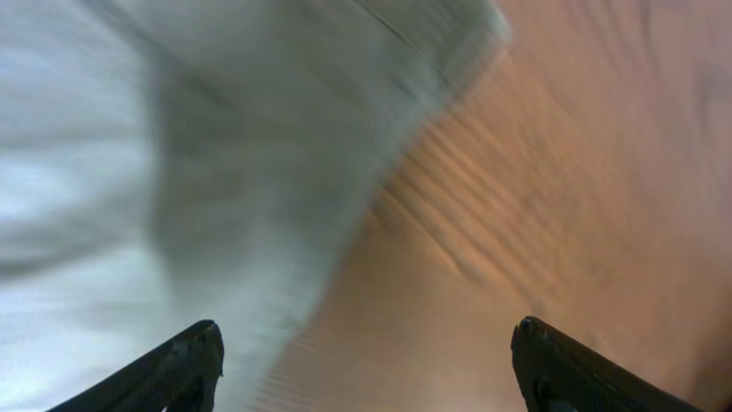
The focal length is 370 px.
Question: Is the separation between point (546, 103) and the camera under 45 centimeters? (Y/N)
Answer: Y

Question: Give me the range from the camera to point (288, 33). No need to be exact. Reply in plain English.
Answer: The depth of point (288, 33) is 19 centimeters.

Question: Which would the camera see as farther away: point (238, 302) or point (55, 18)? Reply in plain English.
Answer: Of point (238, 302) and point (55, 18), the one with the larger depth is point (238, 302).

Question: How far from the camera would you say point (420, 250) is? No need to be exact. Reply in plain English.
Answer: From where the picture was taken, point (420, 250) is about 25 centimeters away.

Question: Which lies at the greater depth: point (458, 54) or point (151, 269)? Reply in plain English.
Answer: Of point (458, 54) and point (151, 269), the more distant from the viewpoint is point (458, 54).

